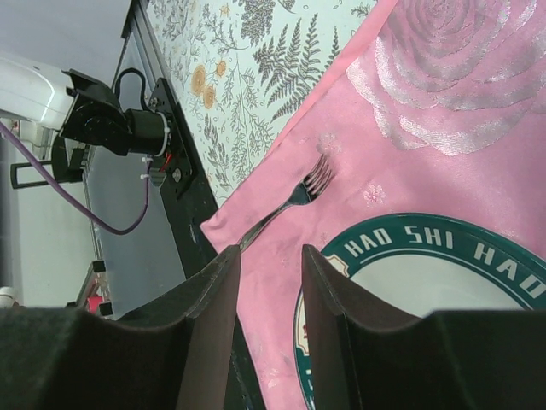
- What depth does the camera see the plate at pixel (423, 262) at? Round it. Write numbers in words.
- twenty-one centimetres
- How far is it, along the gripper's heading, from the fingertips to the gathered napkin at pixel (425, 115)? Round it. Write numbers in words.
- ten centimetres
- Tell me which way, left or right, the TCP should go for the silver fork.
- right
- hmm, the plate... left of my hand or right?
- right
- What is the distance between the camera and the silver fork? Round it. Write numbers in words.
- twenty-eight centimetres
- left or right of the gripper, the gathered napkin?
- right
